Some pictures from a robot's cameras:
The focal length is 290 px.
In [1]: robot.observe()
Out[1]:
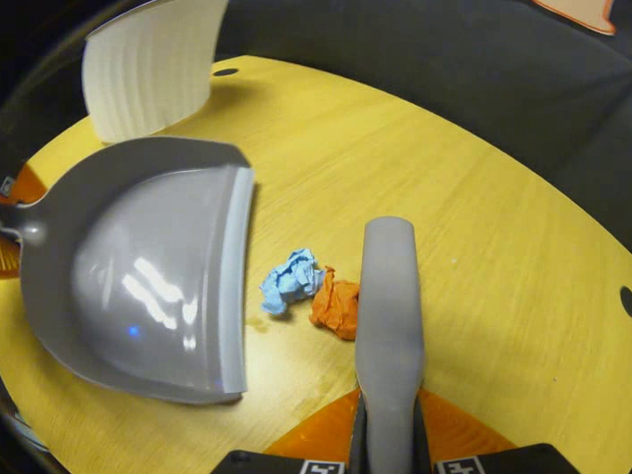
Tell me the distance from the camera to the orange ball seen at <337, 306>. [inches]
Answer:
7.2 in
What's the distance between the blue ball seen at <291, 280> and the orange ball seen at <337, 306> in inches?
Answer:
1.6 in
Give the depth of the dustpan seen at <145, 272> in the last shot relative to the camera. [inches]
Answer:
8.4 in
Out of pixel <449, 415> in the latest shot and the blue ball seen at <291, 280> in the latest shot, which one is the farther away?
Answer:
The blue ball seen at <291, 280> in the latest shot
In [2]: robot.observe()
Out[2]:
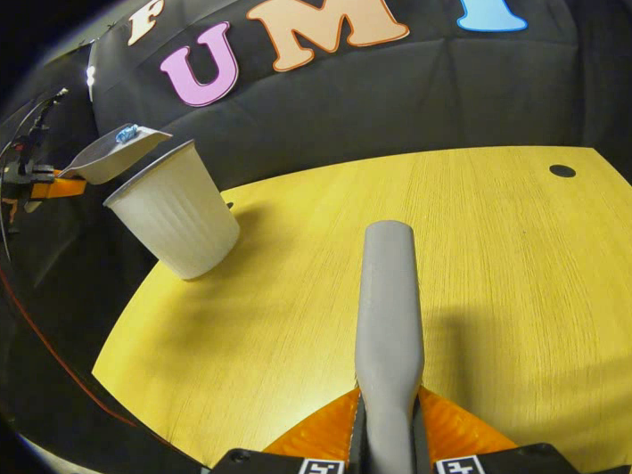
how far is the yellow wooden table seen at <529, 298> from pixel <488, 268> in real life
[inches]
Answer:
3.1 in
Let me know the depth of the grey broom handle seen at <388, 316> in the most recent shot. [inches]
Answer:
5.2 in
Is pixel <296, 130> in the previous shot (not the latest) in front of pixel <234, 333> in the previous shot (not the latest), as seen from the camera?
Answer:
No
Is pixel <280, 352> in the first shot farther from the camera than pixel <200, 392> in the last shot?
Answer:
No
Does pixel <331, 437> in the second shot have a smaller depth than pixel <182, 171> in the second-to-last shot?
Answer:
Yes
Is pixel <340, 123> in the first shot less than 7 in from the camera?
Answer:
No
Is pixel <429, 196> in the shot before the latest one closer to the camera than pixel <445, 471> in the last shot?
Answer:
No
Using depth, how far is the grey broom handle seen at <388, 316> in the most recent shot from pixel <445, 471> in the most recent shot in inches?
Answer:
3.5 in
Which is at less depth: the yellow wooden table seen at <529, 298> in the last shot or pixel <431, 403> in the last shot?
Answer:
Pixel <431, 403> in the last shot
